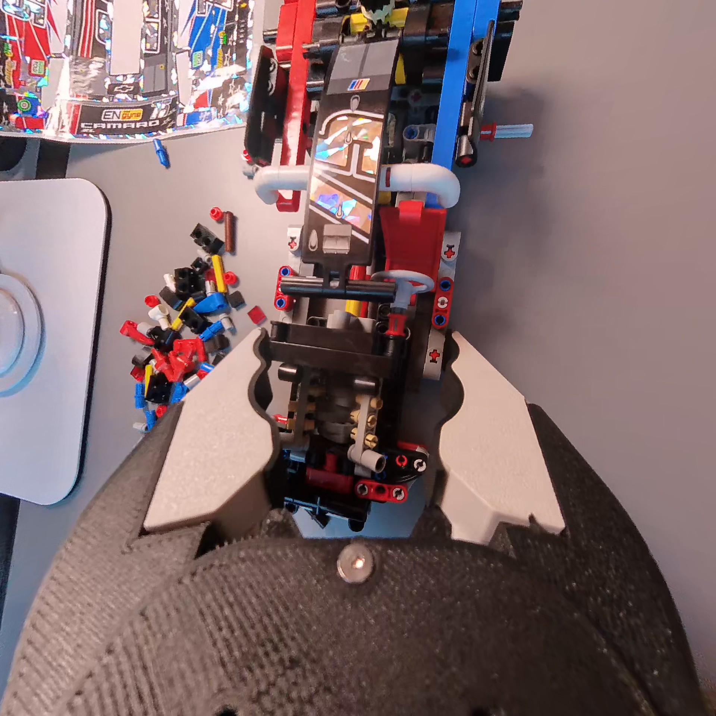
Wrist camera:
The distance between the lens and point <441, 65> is 114 mm.
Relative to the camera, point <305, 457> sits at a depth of 129 mm.
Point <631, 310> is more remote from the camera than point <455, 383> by 38 mm.
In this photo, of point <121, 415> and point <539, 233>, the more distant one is point <121, 415>.
